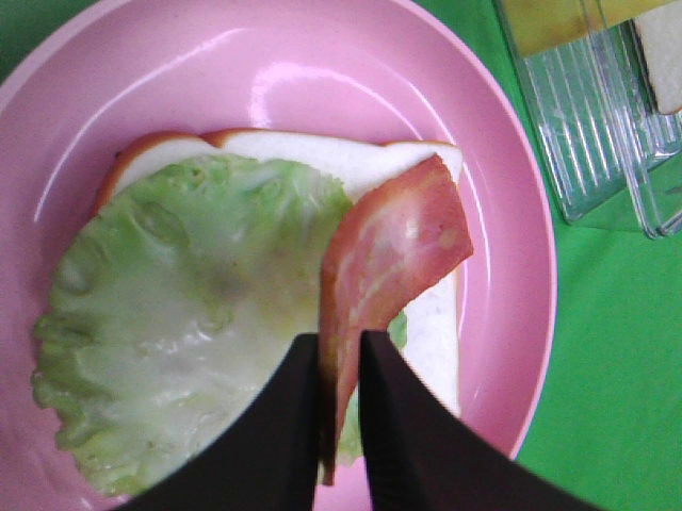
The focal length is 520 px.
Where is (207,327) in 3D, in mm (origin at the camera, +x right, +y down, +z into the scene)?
(-37, 27, 148)

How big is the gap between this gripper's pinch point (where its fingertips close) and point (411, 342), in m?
0.074

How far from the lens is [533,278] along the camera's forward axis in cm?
21.8

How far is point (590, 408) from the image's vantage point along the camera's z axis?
27.5 centimetres

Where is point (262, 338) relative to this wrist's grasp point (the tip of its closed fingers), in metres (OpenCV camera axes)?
(-0.023, 0.000, 0.035)

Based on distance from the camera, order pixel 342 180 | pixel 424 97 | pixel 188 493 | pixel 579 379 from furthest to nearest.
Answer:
pixel 579 379, pixel 424 97, pixel 342 180, pixel 188 493

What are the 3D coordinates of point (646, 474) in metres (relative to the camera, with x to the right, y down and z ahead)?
(0.173, 0.136, 0.298)

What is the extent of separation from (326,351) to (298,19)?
0.388 ft

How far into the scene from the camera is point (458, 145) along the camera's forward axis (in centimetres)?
21.3

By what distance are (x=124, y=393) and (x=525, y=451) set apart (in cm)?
19.2

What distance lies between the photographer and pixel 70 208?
0.148m

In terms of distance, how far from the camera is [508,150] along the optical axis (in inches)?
8.30

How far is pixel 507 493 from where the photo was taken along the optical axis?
0.201 feet

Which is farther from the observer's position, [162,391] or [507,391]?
[507,391]

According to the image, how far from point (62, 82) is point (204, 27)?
0.045 metres

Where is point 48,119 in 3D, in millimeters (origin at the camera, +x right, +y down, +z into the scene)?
(-76, -29, 139)

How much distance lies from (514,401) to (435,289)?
61mm

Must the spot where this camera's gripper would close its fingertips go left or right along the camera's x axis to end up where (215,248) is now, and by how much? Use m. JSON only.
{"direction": "left", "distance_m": 0.035}

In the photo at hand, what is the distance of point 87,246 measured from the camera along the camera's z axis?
0.138 metres

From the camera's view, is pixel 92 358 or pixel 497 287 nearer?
pixel 92 358

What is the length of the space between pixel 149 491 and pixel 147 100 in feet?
0.405

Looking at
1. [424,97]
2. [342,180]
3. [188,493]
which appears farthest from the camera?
[424,97]

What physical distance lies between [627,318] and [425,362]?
0.160 meters

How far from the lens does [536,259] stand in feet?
0.714

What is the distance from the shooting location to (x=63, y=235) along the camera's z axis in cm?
14.7

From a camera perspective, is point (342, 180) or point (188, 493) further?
point (342, 180)

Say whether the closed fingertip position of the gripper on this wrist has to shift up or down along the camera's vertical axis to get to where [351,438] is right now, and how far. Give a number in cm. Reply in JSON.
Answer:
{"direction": "down", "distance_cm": 3.7}
